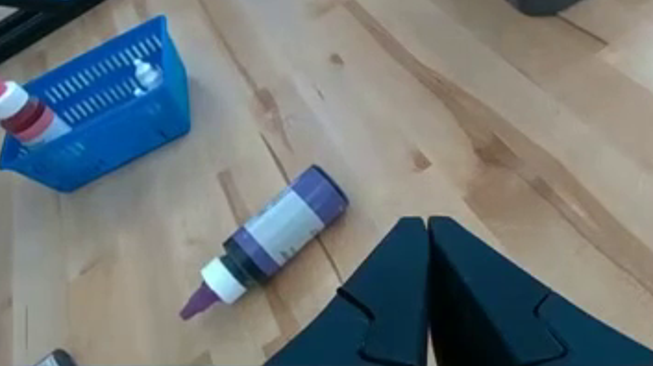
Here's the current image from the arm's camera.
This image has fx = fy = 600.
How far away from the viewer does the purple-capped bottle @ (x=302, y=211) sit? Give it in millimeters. Approximately 360 mm
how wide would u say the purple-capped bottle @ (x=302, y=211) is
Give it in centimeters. Approximately 3.4 cm
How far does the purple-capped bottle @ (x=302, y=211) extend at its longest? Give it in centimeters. Approximately 12.0 cm
